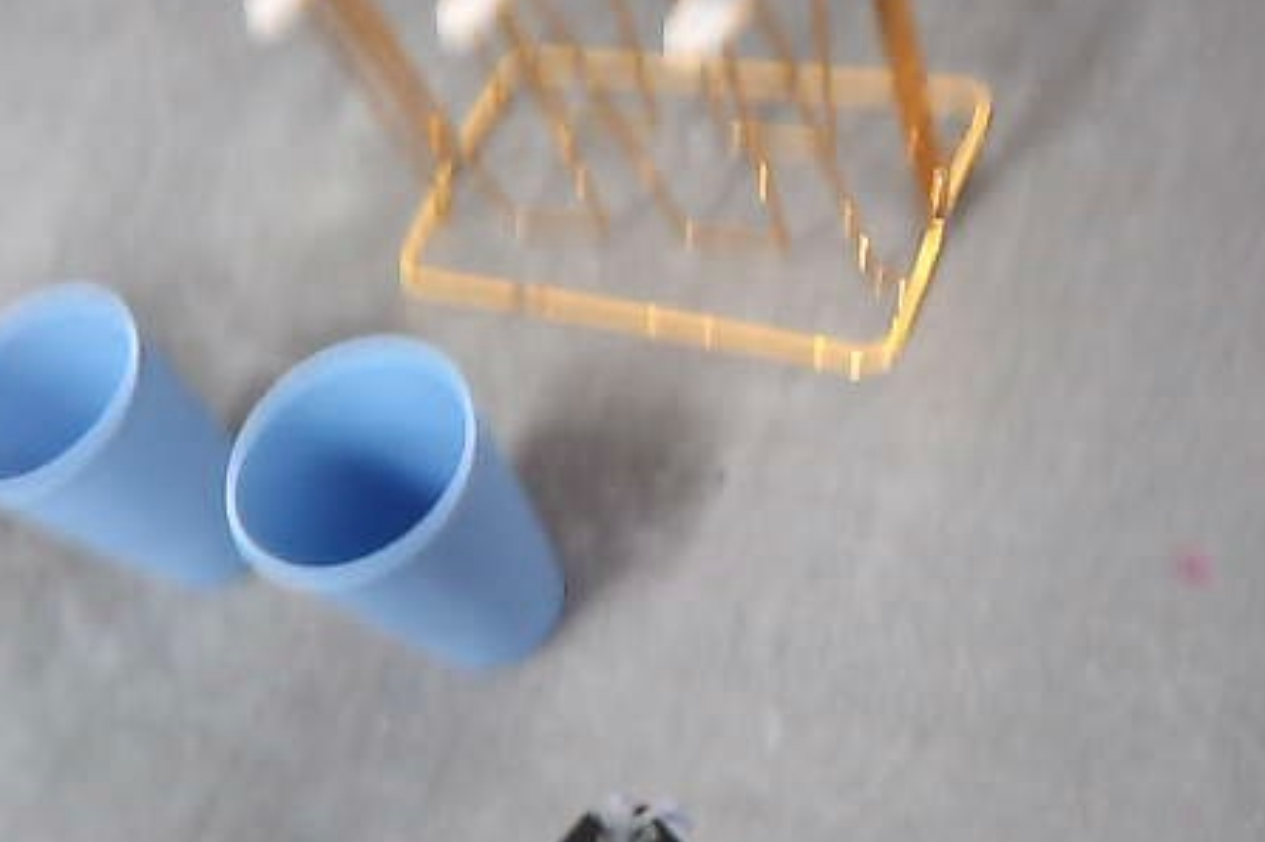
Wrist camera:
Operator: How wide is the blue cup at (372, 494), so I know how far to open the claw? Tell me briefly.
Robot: I'd put it at 7.5cm.
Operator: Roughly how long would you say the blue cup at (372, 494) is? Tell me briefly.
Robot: It's about 11.0cm long.
